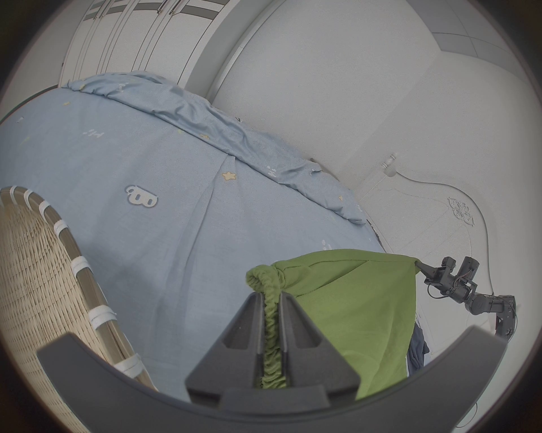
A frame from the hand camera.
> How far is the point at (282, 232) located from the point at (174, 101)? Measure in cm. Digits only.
51.5
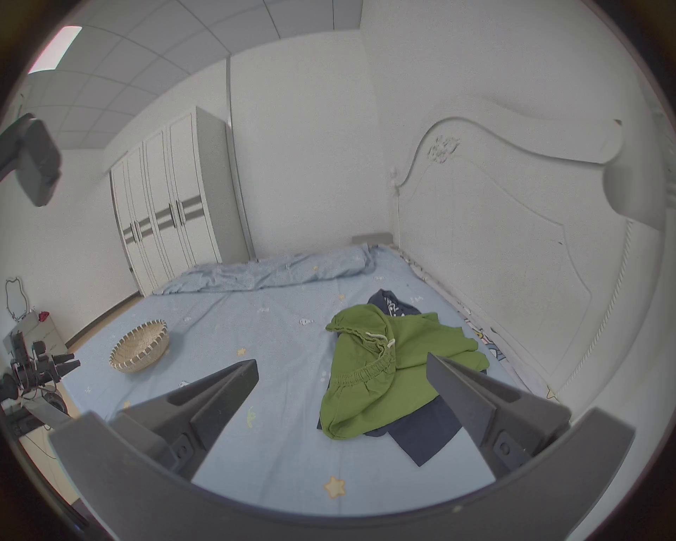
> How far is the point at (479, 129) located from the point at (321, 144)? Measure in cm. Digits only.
160.1
